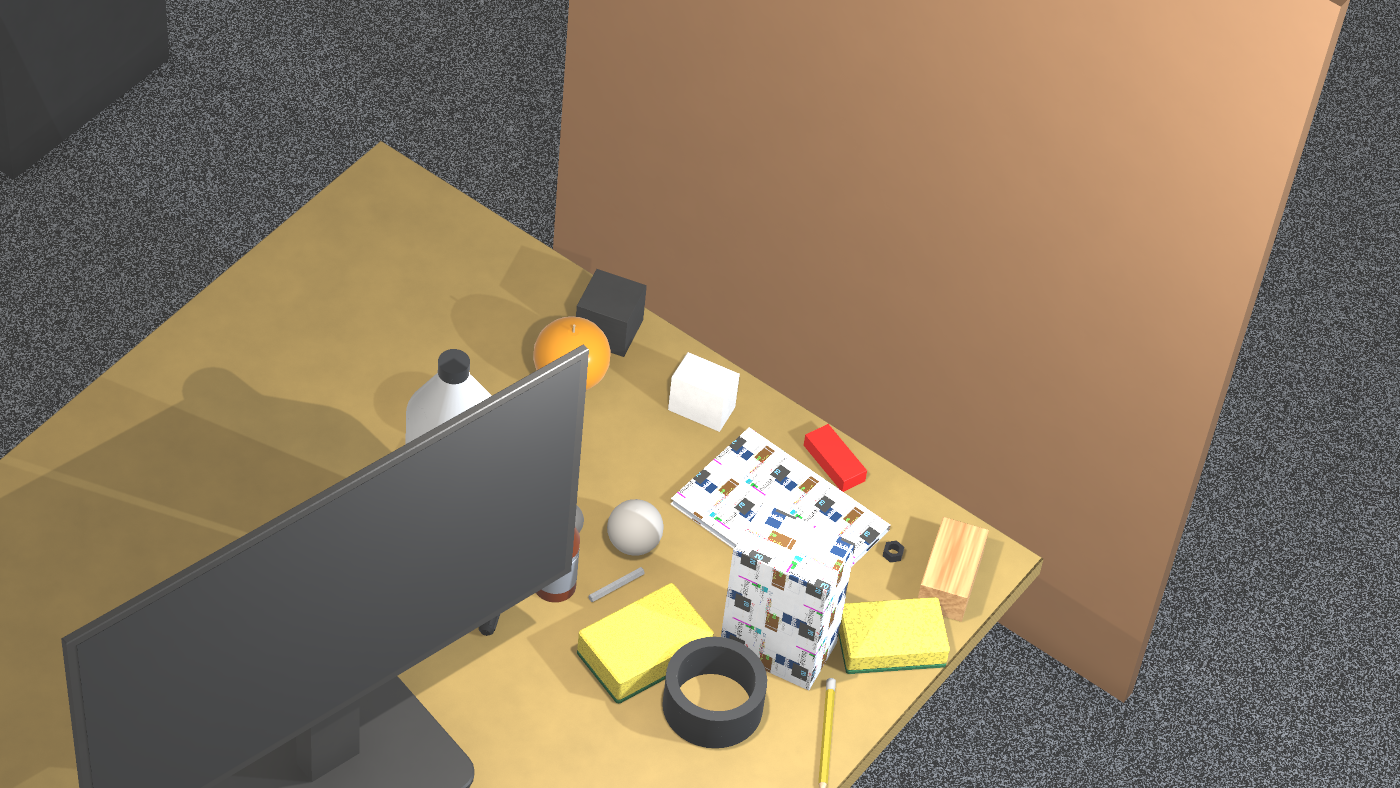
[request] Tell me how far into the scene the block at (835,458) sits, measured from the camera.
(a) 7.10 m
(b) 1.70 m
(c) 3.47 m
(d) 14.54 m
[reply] c
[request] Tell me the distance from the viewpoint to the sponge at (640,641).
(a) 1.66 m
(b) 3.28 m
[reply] b
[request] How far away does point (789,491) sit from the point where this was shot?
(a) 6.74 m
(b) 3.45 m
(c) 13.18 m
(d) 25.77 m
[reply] b
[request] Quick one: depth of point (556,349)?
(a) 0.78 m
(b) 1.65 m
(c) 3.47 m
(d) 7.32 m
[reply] c
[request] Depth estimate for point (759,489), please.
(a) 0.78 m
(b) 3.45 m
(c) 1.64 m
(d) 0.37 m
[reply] b
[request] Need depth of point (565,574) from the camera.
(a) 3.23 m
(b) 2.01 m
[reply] a
